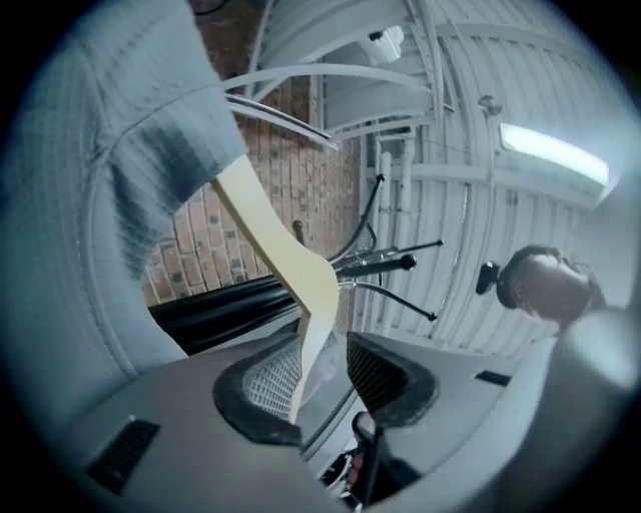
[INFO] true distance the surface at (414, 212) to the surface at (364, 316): 1.26 m
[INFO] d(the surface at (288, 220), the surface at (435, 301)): 1.75 m
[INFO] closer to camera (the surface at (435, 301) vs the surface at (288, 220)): The surface at (288, 220)
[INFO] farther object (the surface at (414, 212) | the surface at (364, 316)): The surface at (364, 316)
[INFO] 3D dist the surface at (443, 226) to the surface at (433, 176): 0.49 m
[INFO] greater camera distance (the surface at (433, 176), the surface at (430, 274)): The surface at (430, 274)
